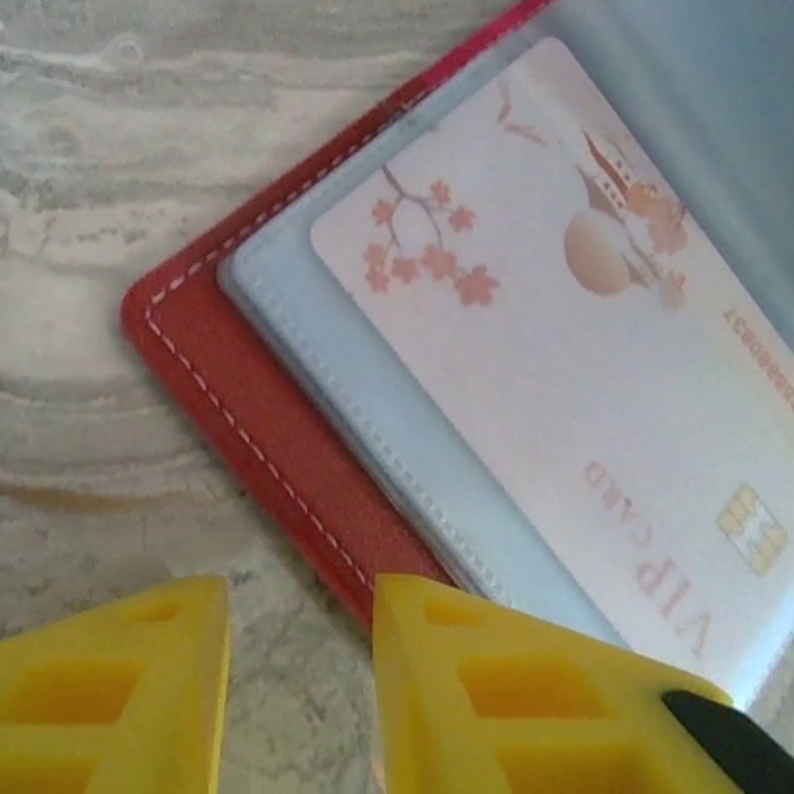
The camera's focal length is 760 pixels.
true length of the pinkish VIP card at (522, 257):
9 centimetres.
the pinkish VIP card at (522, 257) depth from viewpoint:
11 centimetres.
